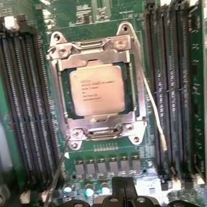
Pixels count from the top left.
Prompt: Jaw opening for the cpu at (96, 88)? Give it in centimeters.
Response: That'd be about 4.4 centimetres.

